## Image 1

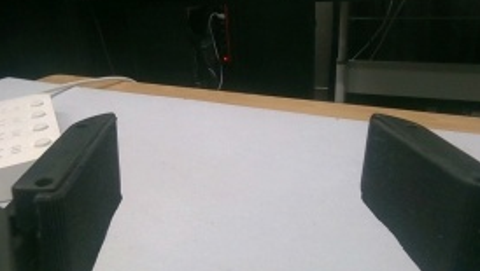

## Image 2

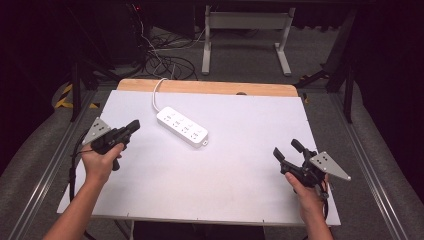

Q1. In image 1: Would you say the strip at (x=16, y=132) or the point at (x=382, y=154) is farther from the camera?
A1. The strip at (x=16, y=132).

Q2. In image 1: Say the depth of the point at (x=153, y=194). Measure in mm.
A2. 303 millimeters.

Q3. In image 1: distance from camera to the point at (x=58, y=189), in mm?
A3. 63 millimeters.

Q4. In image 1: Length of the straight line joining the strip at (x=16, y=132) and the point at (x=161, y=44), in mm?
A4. 1322 millimeters.

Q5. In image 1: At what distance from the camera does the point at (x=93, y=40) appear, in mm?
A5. 1527 millimeters.

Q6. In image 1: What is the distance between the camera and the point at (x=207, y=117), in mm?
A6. 451 millimeters.

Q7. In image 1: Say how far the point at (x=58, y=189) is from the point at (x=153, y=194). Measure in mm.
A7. 247 millimeters.

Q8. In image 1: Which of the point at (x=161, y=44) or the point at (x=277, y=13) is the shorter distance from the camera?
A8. The point at (x=161, y=44).

